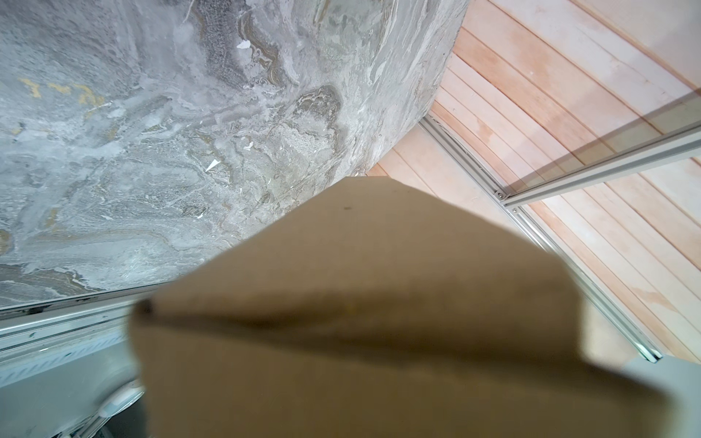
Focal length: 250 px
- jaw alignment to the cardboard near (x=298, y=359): left by 9 millimetres / up by 40 millimetres
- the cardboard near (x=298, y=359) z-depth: 53 millimetres
